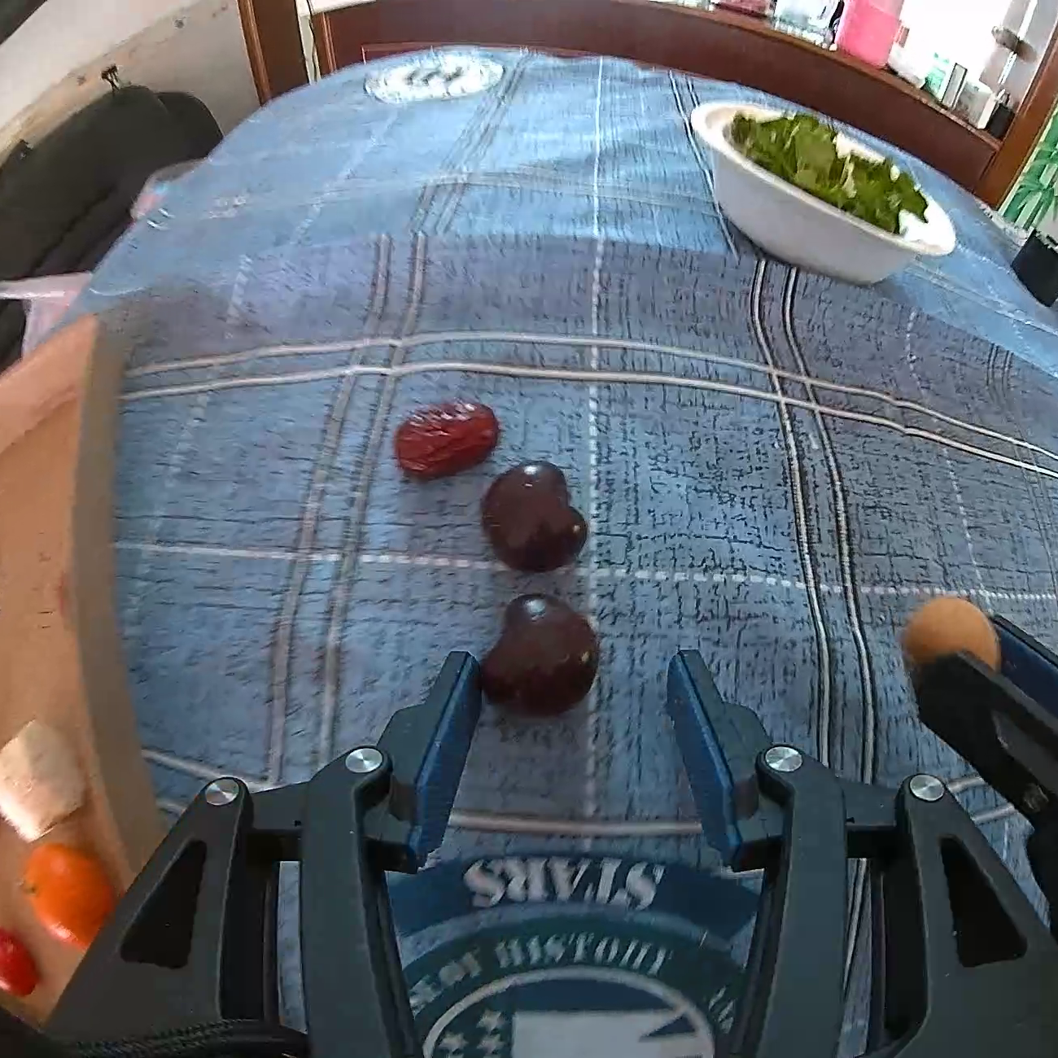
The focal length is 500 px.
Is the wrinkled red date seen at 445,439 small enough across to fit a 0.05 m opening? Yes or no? yes
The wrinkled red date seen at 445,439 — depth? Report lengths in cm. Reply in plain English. The wrinkled red date seen at 445,439 appears at a camera distance of 13.8 cm.
